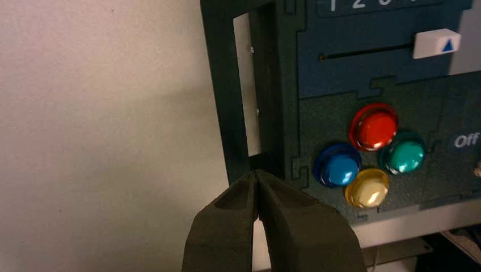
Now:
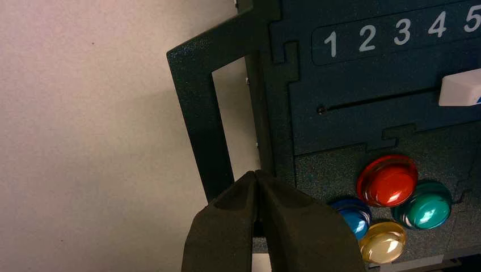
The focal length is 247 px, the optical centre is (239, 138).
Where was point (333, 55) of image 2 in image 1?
[332, 10]
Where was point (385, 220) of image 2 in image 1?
[372, 165]
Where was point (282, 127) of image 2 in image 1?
[289, 71]
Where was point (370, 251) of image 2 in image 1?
[358, 197]
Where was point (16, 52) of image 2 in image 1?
[36, 15]
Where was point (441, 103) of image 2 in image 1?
[415, 56]
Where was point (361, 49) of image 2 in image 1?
[354, 6]
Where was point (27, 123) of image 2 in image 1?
[39, 86]
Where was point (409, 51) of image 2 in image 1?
[391, 11]
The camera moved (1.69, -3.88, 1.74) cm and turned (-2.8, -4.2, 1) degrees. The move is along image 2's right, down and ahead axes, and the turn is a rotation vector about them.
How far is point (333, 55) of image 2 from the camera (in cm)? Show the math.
Same point in image 1: (332, 10)
Lens distortion: small
With the camera's turn undone = (332, 10) rotated by (2.8, 4.2, -1) degrees = (354, -12)
Disparity in y = -12 - 55 = -67 px
Pixels from centre = -12 - 138 = -150 px
Depth = (focal length × move down - pixels from centre × move ahead) / disparity = (247 × (-3.88) - (-150) × 1.74) / (-67) = (-958.36 - (-261)) / (-67) = -697.36 / (-67) = 10.4 cm
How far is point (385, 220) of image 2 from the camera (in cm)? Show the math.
Same point in image 1: (372, 165)
Lens distortion: small
With the camera's turn undone = (372, 165) rotated by (2.8, 4.2, -1) degrees = (396, 151)
Disparity in y = 151 - 220 = -69 px
Pixels from centre = 151 - 138 = 13 px
Depth = (focal length × move down - pixels from centre × move ahead) / disparity = (247 × (-3.88) - 13 × 1.74) / (-69) = (-958.36 - 22.62) / (-69) = -980.98 / (-69) = 14.2 cm
